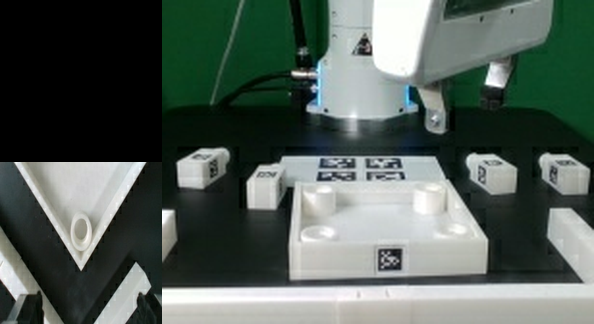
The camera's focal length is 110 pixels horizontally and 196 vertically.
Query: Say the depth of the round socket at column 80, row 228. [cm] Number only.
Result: 20.1
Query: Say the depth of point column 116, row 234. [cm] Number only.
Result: 20.9
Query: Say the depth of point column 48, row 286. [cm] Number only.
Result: 21.4
